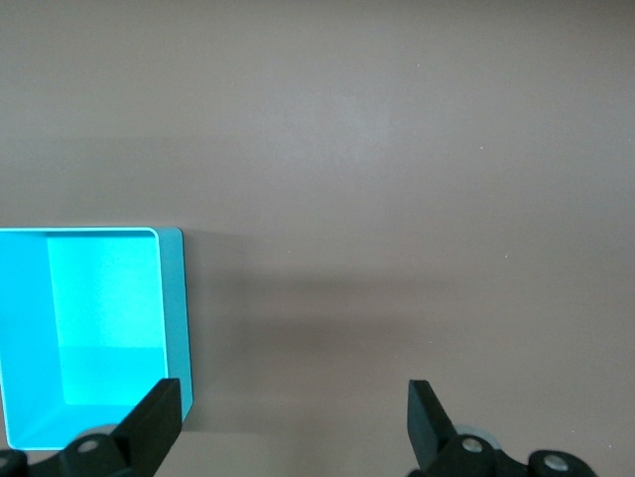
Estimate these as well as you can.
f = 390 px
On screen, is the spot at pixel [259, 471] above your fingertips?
no
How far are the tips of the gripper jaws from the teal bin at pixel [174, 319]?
roughly 44.7 cm
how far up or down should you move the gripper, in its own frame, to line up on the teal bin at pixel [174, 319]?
down 8.4 cm
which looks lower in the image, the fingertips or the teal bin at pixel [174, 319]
the fingertips
